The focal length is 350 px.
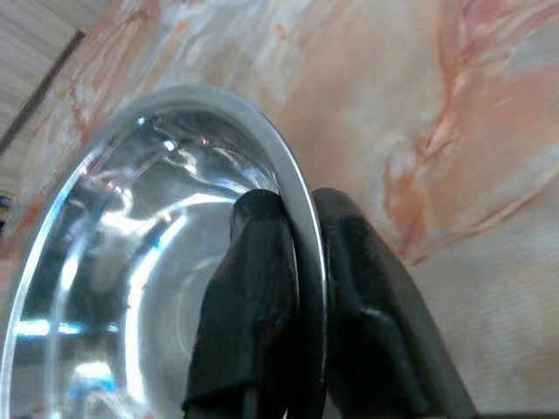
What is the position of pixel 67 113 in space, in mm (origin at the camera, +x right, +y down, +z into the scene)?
(-303, -136, 508)

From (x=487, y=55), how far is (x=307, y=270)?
0.334 ft

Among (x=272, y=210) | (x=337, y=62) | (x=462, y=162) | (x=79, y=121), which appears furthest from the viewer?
(x=79, y=121)

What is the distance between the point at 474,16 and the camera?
4.89 inches

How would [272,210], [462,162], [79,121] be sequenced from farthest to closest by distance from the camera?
[79,121] > [462,162] > [272,210]

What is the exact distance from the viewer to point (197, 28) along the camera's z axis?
0.29 metres

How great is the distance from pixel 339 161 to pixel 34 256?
14.5cm

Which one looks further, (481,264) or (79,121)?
(79,121)

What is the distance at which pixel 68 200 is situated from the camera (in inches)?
6.41

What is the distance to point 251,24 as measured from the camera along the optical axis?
0.23 meters

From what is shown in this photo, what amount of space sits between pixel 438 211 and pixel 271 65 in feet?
0.43

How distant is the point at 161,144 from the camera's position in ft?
0.49

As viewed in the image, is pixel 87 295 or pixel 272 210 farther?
pixel 87 295

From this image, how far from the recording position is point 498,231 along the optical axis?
0.10 m

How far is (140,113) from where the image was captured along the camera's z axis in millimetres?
140

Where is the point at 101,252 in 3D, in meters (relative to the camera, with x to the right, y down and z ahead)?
(-0.086, 0.023, 0.172)

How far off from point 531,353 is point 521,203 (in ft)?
0.13

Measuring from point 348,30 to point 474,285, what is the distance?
12.9 cm

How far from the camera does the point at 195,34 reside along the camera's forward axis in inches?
11.43

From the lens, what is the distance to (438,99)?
122mm

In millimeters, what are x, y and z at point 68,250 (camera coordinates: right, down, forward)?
(-100, 21, 168)

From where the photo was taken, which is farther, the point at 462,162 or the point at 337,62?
the point at 337,62

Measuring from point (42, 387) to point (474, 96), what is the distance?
8.14 inches
